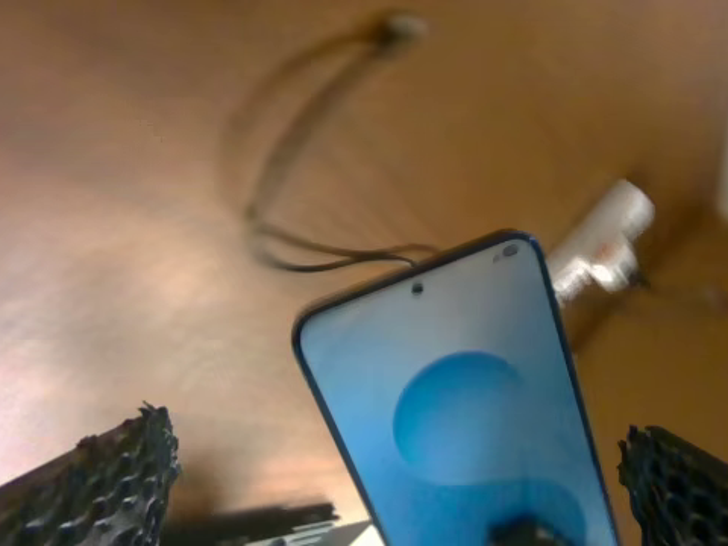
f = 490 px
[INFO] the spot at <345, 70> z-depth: 247 mm
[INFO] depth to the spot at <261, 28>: 213 mm
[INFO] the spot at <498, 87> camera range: 311 mm
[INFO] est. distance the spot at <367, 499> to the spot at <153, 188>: 169 mm
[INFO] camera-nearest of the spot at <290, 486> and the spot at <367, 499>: the spot at <367, 499>
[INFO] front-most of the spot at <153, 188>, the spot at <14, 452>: the spot at <153, 188>
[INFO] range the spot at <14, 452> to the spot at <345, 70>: 281 mm
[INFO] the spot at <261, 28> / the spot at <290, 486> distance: 471 mm
